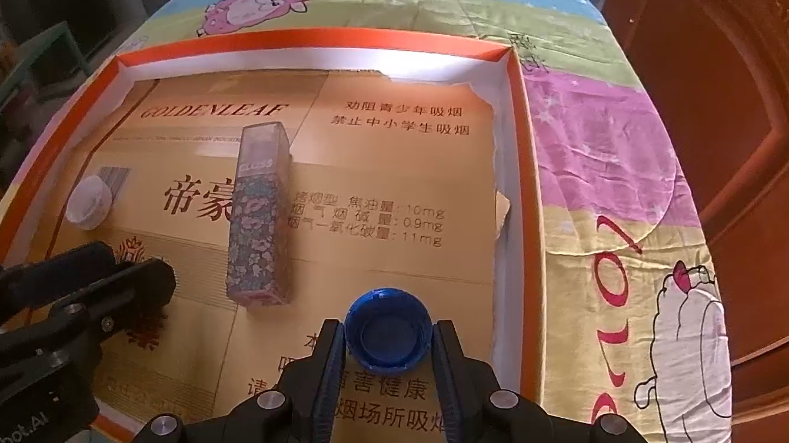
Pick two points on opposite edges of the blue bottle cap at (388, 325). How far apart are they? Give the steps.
True size ~ 3.1 cm
Edges: (388, 287), (388, 375)
Apparent size = 375 - 287 = 88 px
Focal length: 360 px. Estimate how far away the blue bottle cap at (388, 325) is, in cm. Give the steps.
Distance = focal length * true size / apparent size = 360 * 3.1 / 88 = 12.7 cm
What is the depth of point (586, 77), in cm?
22.7
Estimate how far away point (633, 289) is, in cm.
14.4
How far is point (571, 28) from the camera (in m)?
0.27
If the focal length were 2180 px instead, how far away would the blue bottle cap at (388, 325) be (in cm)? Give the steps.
Distance = focal length * true size / apparent size = 2180 * 3.1 / 88 = 76.8 cm
